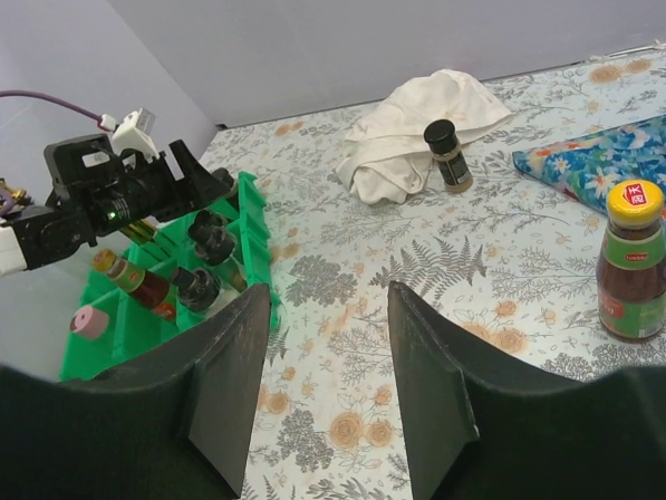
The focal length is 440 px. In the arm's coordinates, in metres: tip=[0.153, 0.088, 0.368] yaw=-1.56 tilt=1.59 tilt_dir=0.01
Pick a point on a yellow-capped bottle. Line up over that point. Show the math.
Yellow-capped bottle: at (633, 266)
Spot straight below the gripper: (516, 492)
Error right in the picture ~ 0.138 m
Error up in the picture ~ 0.118 m
Picture right, in the arm's axes = (cos(yaw), sin(yaw)) = (cos(-1.56), sin(-1.56)) = (0.011, -1.000)
Picture up, in the arm's axes = (-sin(yaw), cos(yaw)) = (1.000, 0.011)
Move = error right * picture right + error up * picture up = 0.138 * (0.011, -1.000) + 0.118 * (1.000, 0.011) = (0.120, -0.137) m
Target = tip + move = (0.153, 0.088) + (0.120, -0.137) = (0.273, -0.049) m
Length of the move = sqrt(0.120**2 + (-0.137)**2) = 0.182 m
Lined up before the move (within 0.02 m)? 0.182 >= 0.02, so no
